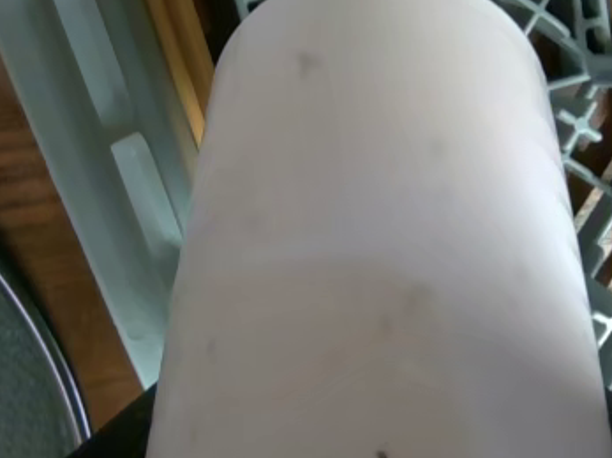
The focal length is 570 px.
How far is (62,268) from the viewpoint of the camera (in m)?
0.228

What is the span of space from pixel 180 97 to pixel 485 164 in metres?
0.136

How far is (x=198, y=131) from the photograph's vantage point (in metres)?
0.191

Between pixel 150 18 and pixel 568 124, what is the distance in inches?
4.90

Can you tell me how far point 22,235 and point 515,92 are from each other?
0.198 m

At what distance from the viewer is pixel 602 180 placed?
21.3 centimetres

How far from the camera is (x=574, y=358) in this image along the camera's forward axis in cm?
6.4

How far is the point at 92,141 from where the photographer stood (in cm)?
11.9

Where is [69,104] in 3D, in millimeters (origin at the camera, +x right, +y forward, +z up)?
(-45, 115, 24)

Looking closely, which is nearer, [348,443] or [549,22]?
[348,443]

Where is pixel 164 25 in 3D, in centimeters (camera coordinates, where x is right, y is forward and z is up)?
(-4.3, 18.0, 6.3)

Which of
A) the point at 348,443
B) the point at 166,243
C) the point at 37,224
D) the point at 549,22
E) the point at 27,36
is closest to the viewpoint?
the point at 348,443

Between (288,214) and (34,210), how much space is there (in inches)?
7.10

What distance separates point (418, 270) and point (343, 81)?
0.090 ft

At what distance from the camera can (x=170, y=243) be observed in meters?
0.141

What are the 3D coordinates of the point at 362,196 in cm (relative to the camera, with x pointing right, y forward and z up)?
(0.7, 6.5, 0.4)

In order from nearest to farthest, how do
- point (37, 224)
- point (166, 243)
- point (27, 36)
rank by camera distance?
1. point (27, 36)
2. point (166, 243)
3. point (37, 224)

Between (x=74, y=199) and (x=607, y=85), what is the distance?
17.5 centimetres

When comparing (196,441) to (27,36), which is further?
(27,36)

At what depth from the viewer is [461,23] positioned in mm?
79

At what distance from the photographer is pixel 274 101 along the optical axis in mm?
77

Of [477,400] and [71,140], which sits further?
[71,140]

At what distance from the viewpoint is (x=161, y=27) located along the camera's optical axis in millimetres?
179
